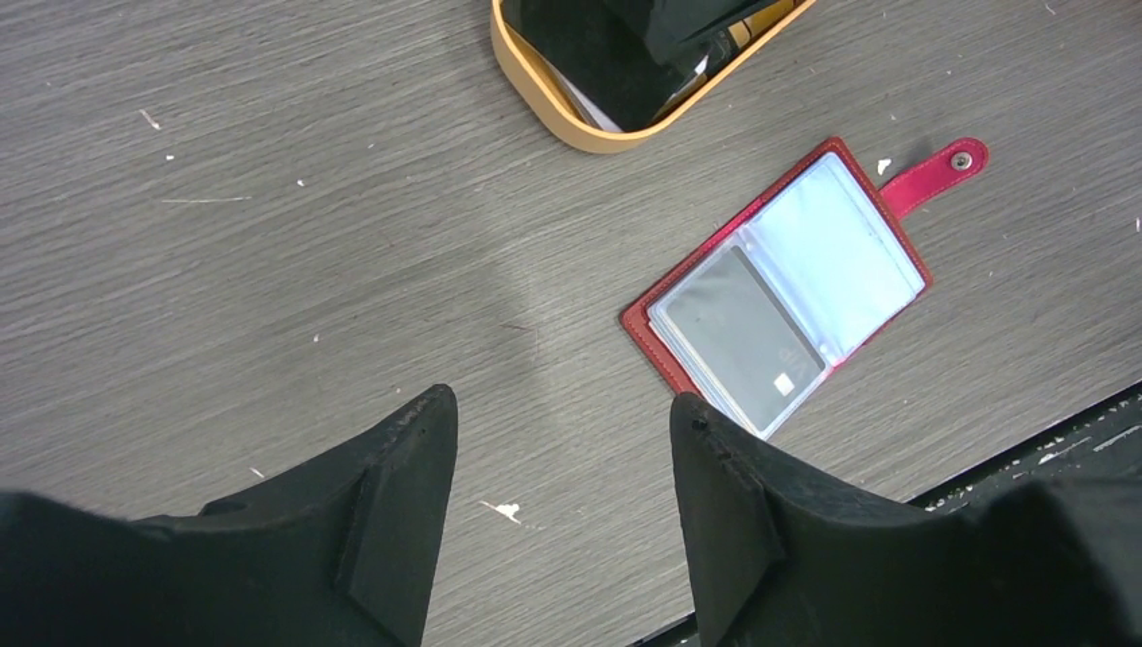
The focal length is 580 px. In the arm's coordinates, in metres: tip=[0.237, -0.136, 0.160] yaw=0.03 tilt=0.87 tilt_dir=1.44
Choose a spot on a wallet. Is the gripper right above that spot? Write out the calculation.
Wallet: at (803, 276)
Spot straight below the gripper: (509, 356)
Error right in the picture ≈ 0.154 m
Error up in the picture ≈ 0.041 m
Picture right, in the arm's axes = (cos(yaw), sin(yaw)) = (cos(0.03), sin(0.03)) = (1.000, 0.030)
Picture up, in the arm's axes = (-sin(yaw), cos(yaw)) = (-0.030, 1.000)
Move = error right × picture right + error up × picture up = 0.154 × (1.000, 0.030) + 0.041 × (-0.030, 1.000) = (0.153, 0.046) m
New position = tip + move = (0.237, -0.136) + (0.153, 0.046) = (0.390, -0.090) m
Distance to move = √(0.153² + 0.046²) = 0.160 m
Lined up (within 0.02 m)? 0.160 ≥ 0.02, so no
